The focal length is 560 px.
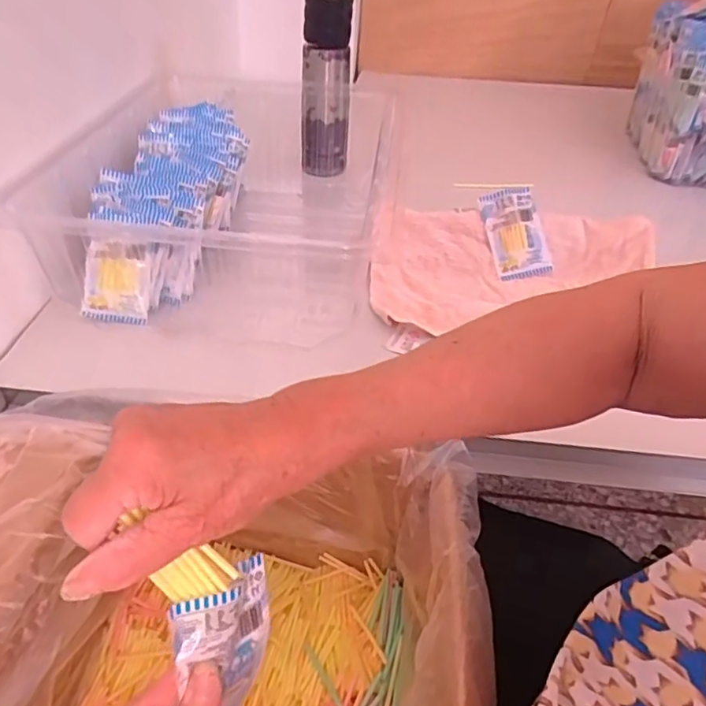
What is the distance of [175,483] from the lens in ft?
0.771

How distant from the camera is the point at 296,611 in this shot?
19.55 inches

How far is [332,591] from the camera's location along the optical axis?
20.08 inches

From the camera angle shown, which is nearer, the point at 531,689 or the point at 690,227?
the point at 531,689

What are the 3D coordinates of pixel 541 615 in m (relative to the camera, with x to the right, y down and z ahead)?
(0.187, 0.262, 0.552)

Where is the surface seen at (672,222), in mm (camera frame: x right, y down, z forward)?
(513, -209, 928)

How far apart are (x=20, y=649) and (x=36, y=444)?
129 mm

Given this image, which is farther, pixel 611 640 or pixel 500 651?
pixel 500 651

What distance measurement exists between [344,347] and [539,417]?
25.5cm

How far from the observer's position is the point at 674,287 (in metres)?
0.300

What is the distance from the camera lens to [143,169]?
2.128 ft

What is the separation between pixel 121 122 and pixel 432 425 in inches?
24.01

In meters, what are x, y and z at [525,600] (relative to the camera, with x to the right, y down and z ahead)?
(0.173, 0.248, 0.557)

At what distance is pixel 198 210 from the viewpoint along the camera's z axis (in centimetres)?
58.1

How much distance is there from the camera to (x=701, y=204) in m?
0.903

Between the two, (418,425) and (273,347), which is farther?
(273,347)

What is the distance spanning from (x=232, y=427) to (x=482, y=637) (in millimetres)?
207

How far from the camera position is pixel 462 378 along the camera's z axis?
29.2 centimetres

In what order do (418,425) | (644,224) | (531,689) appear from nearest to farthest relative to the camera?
(418,425), (531,689), (644,224)

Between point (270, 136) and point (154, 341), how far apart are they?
39.9cm

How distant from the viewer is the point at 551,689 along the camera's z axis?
28.0cm

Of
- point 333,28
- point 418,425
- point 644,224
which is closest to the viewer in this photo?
point 418,425

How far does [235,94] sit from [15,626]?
0.692 metres
